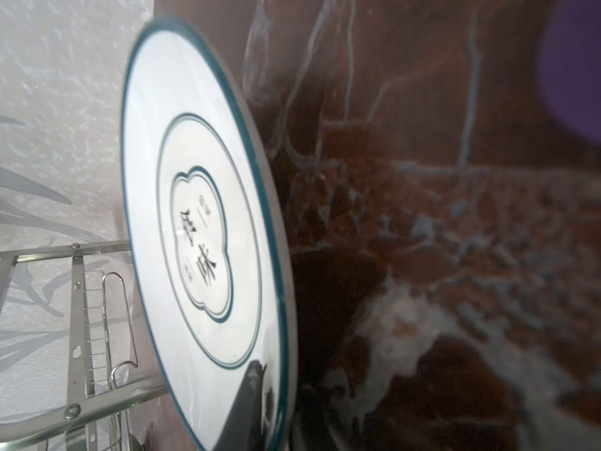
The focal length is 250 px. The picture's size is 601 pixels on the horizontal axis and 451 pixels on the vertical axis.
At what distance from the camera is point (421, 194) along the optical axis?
0.06 metres

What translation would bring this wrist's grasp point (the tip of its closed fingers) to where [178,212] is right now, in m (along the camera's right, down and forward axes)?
(-0.065, -0.059, 0.059)

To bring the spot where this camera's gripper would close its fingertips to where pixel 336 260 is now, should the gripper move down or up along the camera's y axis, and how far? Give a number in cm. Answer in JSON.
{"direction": "up", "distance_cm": 4.1}

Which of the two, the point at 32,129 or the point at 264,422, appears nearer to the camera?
the point at 264,422

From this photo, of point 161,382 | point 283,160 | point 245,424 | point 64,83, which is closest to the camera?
point 245,424

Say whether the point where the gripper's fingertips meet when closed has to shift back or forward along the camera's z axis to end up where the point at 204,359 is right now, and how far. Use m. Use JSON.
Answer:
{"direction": "forward", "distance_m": 0.051}

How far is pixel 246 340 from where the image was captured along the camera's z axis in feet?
0.37

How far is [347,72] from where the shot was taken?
7.5 centimetres

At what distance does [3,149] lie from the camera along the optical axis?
26.4 centimetres

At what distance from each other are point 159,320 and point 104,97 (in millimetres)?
274

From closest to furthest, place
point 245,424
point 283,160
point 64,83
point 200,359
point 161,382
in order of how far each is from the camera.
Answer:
point 245,424 < point 283,160 < point 200,359 < point 161,382 < point 64,83

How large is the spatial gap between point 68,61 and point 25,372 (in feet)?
2.19

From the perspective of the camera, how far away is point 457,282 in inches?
2.24

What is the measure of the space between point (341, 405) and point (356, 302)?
0.109 ft

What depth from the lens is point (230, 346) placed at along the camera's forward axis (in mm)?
125

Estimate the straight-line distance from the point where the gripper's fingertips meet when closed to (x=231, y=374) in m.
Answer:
0.04

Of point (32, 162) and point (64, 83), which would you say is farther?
point (32, 162)

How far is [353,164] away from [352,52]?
0.03 meters

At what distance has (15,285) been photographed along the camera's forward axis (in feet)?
1.23

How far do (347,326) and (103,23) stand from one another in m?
0.36

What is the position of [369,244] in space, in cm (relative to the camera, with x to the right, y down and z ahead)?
(1.8, 0.5, 7.2)

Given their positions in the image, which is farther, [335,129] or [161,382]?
[161,382]

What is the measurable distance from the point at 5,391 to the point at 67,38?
763mm

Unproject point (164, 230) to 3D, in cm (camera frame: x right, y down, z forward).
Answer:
(-9.7, 0.3, 16.9)

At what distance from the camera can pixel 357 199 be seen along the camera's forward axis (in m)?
0.07

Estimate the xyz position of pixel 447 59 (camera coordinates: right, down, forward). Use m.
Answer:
(0.030, -0.032, 0.056)

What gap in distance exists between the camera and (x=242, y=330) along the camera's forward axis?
11.5 cm
